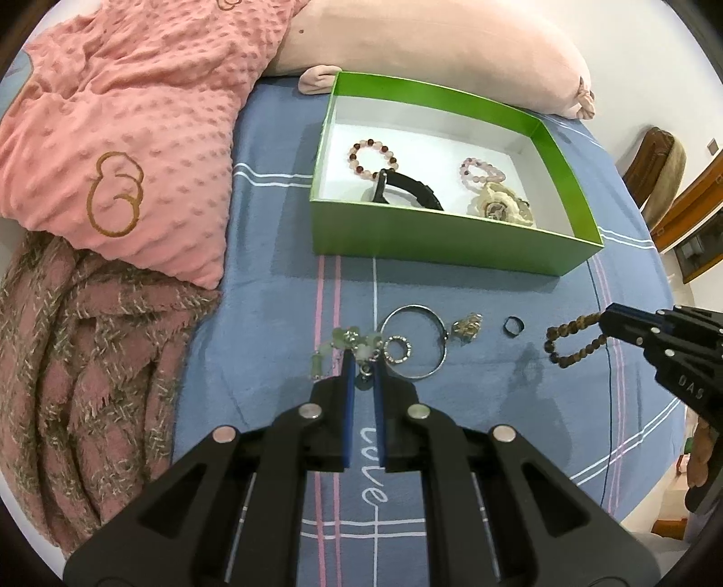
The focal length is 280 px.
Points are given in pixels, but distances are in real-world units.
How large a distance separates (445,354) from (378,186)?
0.153m

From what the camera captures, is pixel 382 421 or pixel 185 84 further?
pixel 185 84

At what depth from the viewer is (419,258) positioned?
23.8 cm

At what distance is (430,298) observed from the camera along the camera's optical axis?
0.232 meters

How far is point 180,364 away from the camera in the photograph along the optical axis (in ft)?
0.576

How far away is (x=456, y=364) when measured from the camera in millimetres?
213

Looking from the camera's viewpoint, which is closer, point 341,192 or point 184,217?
point 184,217

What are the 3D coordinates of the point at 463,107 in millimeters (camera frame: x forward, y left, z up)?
(273, -127, 223)

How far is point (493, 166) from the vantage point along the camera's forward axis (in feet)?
0.969

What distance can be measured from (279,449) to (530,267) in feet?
0.890

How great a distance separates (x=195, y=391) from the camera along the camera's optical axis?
0.593ft

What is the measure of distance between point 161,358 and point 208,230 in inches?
4.13

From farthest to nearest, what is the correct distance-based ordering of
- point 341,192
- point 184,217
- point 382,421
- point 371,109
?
point 371,109, point 341,192, point 184,217, point 382,421

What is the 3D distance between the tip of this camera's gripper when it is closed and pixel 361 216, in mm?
98

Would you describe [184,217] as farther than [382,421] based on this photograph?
Yes

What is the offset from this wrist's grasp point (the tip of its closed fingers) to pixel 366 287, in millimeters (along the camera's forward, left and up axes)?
(99, -5, 35)

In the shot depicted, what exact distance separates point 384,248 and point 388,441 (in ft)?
0.565

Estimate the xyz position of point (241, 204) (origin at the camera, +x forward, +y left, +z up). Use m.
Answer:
(0.235, 0.112, 0.078)

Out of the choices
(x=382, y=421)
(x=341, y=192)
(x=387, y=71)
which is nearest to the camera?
(x=382, y=421)

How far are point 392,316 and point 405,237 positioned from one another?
0.064 meters

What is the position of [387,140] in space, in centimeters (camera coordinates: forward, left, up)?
(29.9, -3.2, 17.7)

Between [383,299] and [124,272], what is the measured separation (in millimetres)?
211

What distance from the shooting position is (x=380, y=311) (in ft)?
0.732

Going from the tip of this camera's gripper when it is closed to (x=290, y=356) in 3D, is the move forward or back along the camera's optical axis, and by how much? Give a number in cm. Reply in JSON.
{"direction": "forward", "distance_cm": 7.1}

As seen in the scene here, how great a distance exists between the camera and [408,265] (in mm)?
242

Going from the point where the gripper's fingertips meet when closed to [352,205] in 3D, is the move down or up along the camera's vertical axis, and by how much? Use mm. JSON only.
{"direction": "up", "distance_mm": 87}

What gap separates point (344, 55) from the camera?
29.7cm
